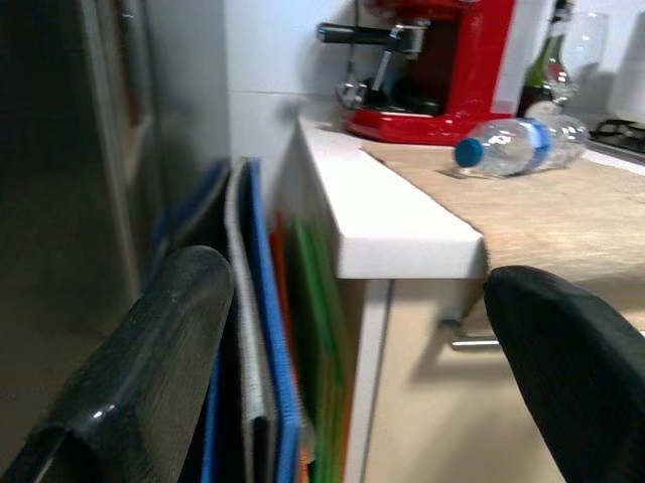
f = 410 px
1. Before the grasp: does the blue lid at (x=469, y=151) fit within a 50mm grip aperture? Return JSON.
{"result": true}
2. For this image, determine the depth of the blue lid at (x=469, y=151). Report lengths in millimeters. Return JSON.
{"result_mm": 408}
